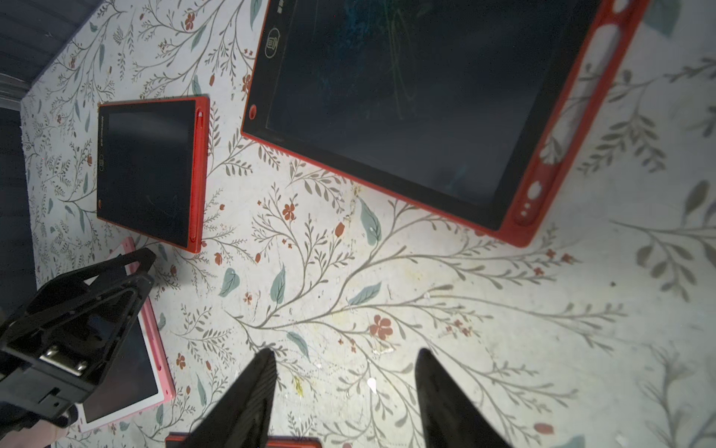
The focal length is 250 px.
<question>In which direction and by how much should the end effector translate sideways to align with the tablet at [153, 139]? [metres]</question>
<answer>Approximately 0.214 m to the left.</answer>
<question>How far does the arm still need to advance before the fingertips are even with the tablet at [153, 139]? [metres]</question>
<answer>That'd be 0.217 m.</answer>
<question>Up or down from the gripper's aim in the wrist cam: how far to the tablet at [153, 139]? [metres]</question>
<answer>0.039 m up relative to the gripper axis.</answer>
